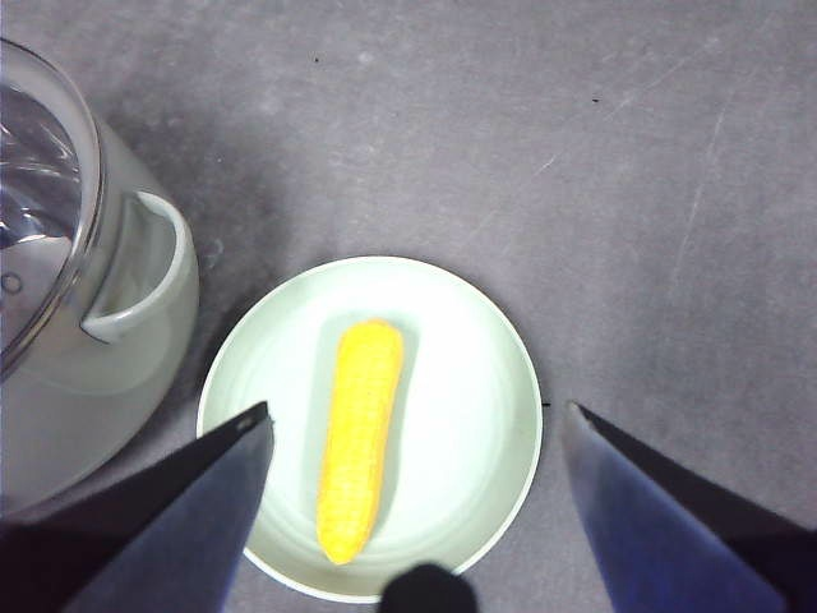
Question: Edge to edge, how wide is the corn located at (356, 436)? Round it.
Answer: I'd estimate 0.03m.

Question: How long is the corn located at (356, 436) physically? Round it.
Answer: I'd guess 0.14m.

Question: Estimate how far the corn located at (356, 436) lies from the plate located at (474, 385) in the physical scene. Round it.
Answer: roughly 0.09m

Question: What's the camera depth reading for the corn located at (356, 436)? Round it.
Answer: 0.32m.

